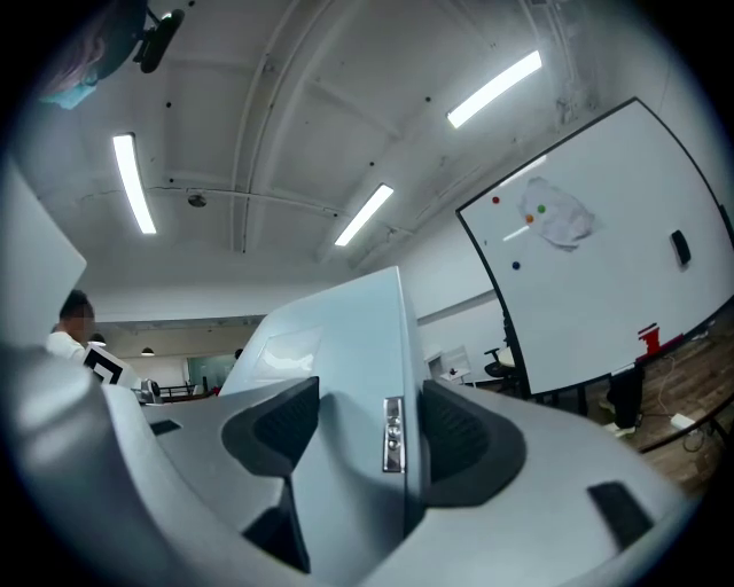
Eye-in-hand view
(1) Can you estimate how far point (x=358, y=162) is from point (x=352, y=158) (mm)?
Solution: 99 mm.
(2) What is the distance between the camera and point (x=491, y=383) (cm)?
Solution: 239.3 cm.
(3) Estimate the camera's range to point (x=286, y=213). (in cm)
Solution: 252.0 cm.
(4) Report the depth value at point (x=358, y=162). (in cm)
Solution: 201.6 cm.
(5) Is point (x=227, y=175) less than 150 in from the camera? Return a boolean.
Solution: True
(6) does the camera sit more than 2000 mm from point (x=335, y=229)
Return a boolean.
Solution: True
